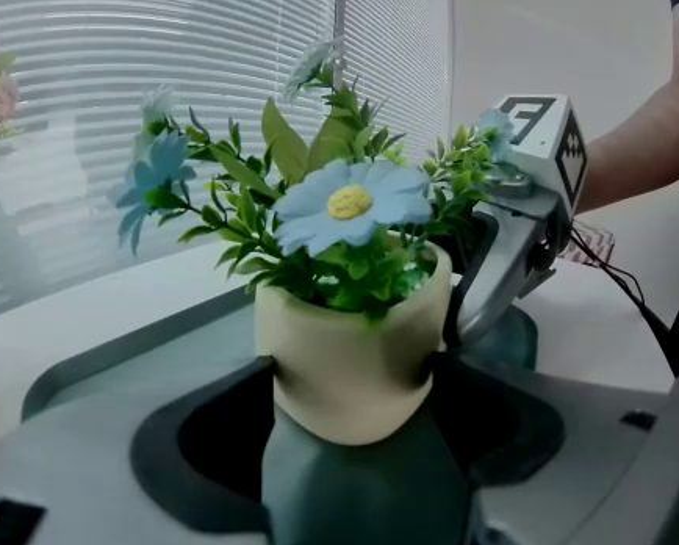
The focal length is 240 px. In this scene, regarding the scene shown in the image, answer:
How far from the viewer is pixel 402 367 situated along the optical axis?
0.274 ft

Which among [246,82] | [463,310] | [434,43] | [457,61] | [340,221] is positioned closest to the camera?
[340,221]

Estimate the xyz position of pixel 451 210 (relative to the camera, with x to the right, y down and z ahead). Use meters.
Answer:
(0.049, -0.026, 0.093)

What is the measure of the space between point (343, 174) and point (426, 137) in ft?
3.907

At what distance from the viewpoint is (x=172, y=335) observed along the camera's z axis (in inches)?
7.00

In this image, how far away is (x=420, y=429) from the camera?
0.114 m

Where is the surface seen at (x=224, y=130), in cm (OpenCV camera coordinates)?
(-22.2, -26.1, 37.4)

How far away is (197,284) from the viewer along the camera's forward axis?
0.250m

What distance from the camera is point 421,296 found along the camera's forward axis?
81mm

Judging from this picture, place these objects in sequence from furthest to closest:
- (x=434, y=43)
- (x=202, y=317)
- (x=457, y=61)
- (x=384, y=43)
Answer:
1. (x=457, y=61)
2. (x=434, y=43)
3. (x=384, y=43)
4. (x=202, y=317)

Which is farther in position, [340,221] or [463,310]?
[463,310]

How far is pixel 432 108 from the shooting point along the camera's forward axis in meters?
0.958

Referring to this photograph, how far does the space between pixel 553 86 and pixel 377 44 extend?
1.238 m

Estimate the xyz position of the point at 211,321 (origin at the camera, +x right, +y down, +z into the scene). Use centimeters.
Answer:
(-11.4, 4.6, 20.0)

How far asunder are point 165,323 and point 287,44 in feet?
1.893

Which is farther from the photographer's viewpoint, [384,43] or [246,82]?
[384,43]

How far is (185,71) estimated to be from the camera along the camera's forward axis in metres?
0.275

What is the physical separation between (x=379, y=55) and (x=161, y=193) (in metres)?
0.860

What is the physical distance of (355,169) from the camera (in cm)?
7.3

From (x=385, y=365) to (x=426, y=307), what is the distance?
0.025m

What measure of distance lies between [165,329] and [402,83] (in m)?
1.019

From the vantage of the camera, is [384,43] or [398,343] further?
[384,43]

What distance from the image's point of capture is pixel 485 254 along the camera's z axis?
119 mm
